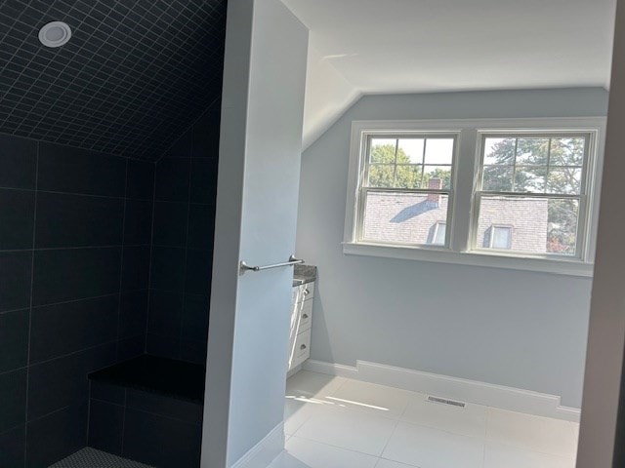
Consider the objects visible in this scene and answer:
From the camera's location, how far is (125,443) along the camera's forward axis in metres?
2.39

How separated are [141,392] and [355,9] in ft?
6.75

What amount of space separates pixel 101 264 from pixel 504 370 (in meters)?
2.72

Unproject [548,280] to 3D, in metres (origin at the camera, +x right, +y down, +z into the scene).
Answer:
(1.60, 0.31, 3.33)

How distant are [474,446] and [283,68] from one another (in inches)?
91.9

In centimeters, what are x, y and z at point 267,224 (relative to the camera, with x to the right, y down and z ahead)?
(-21, -4, 232)

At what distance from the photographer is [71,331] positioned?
237 centimetres

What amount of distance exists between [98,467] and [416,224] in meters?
2.55

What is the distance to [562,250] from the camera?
3.35 meters

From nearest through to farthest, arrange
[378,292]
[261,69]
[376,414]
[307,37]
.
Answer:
[261,69] < [307,37] < [376,414] < [378,292]

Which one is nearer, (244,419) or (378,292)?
(244,419)

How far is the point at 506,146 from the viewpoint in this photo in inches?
137

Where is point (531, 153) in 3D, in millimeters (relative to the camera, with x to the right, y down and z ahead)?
(1525, -561, 3418)

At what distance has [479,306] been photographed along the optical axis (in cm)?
350

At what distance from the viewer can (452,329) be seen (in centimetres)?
357

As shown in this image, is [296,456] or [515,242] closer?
[296,456]

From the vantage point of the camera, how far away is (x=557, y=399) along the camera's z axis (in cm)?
332

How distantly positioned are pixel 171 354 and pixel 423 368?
1868mm

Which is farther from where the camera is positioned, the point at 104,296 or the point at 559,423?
the point at 559,423

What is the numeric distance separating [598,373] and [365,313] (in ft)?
9.59

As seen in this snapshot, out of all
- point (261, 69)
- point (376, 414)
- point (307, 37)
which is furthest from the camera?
point (376, 414)

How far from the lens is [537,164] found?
3406mm

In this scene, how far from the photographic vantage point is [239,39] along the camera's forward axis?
2.03 metres
